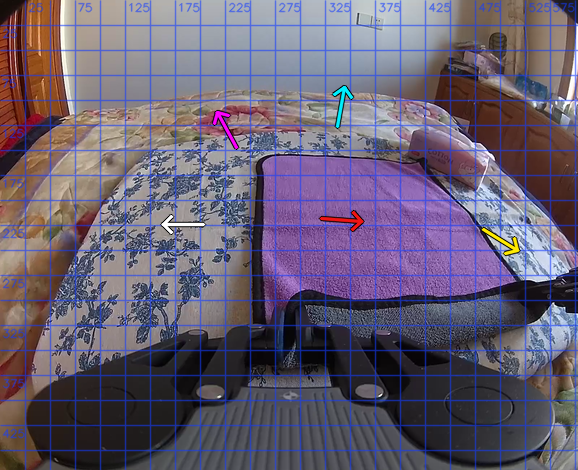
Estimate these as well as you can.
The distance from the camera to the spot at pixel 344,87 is 1426 mm.
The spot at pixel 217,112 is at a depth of 635 mm.
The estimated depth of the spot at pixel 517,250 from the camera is 278 mm.
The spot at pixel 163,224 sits 263 mm from the camera.
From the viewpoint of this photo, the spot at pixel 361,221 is 281 mm away.
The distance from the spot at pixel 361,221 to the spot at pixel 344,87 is 1525 mm.
